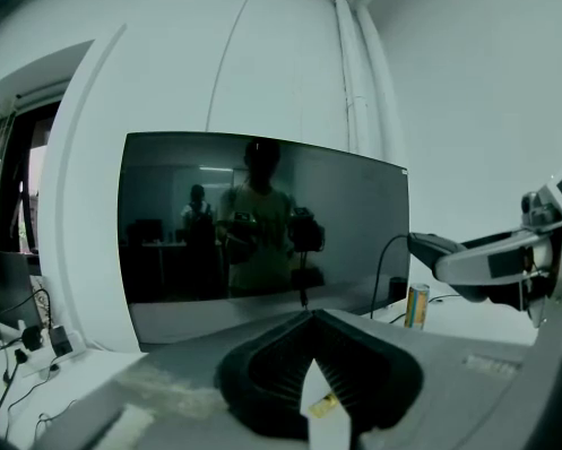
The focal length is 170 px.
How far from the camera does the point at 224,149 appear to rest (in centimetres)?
25.4

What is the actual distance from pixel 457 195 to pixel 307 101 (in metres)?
0.709

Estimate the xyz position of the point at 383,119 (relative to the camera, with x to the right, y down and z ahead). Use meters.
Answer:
(0.456, -0.490, 0.613)

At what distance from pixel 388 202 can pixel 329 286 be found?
234 mm

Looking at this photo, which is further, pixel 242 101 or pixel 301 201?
pixel 242 101

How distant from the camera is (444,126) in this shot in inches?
18.56

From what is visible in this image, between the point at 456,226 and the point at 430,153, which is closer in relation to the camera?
the point at 456,226

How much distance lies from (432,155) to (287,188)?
2.462ft

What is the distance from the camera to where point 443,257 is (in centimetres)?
11.2

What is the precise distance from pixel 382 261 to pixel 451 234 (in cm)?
49.1

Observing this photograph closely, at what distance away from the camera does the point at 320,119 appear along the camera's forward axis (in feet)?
1.806

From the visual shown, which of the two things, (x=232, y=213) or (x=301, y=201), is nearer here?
(x=232, y=213)

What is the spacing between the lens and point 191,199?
9.61 inches

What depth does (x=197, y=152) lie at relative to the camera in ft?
0.798

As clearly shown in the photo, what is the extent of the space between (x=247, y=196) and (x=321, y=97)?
56.5 cm

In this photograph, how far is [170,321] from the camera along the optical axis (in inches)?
9.27

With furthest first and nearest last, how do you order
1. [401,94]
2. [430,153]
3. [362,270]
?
[401,94], [430,153], [362,270]

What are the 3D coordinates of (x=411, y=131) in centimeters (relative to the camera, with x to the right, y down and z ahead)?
(62.5, -46.7, 62.6)

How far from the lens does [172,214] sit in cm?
23.7

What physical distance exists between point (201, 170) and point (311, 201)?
0.186 m

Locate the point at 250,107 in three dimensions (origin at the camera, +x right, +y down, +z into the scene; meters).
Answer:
(-0.106, -0.369, 0.480)

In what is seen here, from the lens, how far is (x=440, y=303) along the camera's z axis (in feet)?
1.435

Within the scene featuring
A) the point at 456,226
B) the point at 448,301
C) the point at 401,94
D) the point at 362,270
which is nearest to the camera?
the point at 362,270
